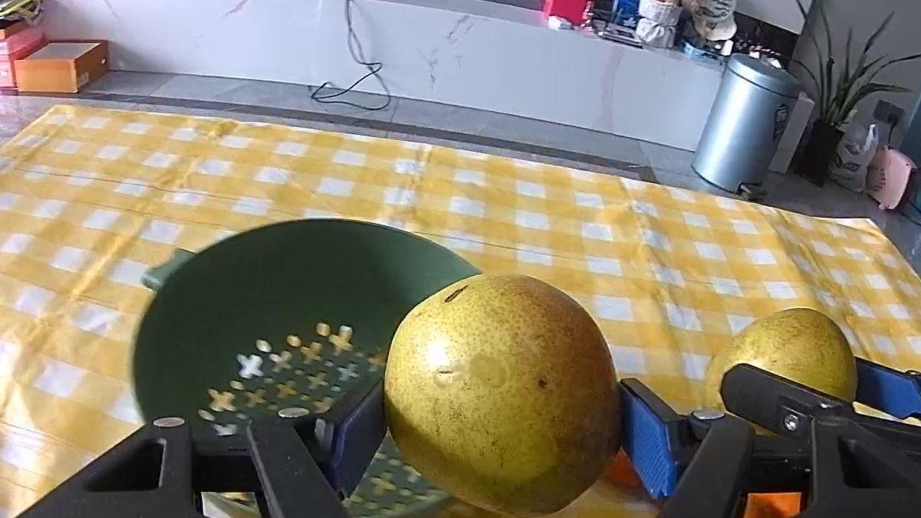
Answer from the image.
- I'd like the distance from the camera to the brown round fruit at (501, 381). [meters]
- 0.120 meters
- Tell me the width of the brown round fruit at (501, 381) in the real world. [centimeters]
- 5.5 centimeters
